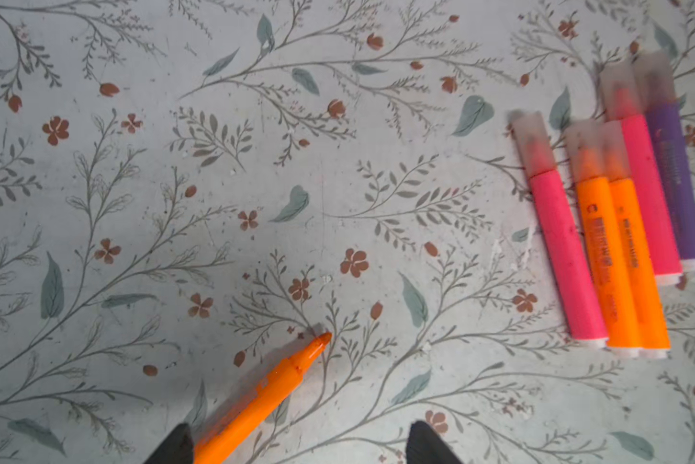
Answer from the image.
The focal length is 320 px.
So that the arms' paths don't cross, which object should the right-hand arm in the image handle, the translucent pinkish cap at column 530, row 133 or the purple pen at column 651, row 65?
the purple pen
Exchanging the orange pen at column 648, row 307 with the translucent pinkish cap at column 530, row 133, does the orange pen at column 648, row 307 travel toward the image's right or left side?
left
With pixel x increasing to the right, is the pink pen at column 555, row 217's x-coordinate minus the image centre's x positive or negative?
positive
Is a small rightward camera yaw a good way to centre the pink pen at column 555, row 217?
yes
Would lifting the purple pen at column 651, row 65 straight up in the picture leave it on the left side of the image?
no
